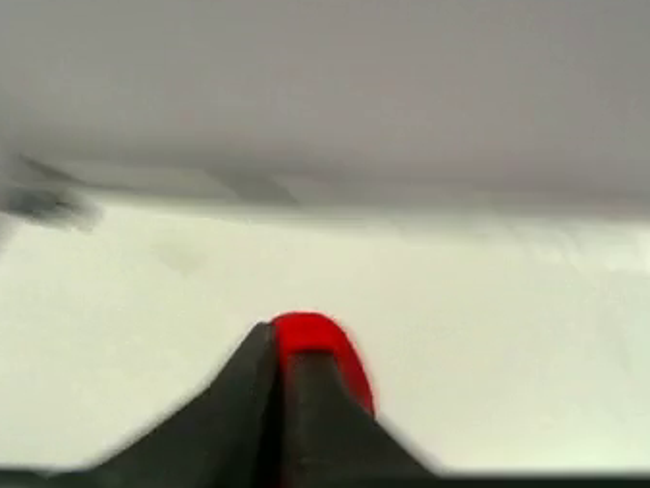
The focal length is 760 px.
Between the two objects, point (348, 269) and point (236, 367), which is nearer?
point (236, 367)

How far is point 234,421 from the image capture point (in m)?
0.094

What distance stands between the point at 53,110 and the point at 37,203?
0.105m

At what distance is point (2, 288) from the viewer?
72.8 centimetres

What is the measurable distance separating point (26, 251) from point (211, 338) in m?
0.265

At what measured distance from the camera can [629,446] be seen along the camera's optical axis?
1.408 feet

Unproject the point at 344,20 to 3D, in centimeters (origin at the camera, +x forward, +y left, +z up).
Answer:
(48.4, -1.2, 14.2)

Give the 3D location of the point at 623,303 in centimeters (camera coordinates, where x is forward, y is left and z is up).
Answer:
(47.8, -18.9, -3.8)

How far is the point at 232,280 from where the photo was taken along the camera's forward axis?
2.022 feet

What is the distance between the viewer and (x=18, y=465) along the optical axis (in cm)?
59.6

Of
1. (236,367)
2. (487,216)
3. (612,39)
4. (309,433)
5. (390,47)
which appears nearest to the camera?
(309,433)

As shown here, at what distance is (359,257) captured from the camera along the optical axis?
1.903 ft

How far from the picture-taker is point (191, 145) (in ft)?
2.280

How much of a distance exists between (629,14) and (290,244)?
310 millimetres

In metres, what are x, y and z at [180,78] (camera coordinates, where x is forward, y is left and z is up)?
(0.609, 0.116, 0.133)

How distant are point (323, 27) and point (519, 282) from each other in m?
0.215

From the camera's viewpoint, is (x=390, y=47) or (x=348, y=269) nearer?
(x=390, y=47)

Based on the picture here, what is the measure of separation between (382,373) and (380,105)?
0.623ft

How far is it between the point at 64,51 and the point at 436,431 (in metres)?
0.433

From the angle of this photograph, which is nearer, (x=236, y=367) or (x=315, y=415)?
(x=315, y=415)

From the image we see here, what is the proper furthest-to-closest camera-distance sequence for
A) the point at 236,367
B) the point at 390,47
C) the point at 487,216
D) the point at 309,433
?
the point at 487,216
the point at 390,47
the point at 236,367
the point at 309,433

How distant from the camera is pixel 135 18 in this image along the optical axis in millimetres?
562

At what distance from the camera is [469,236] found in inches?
21.72
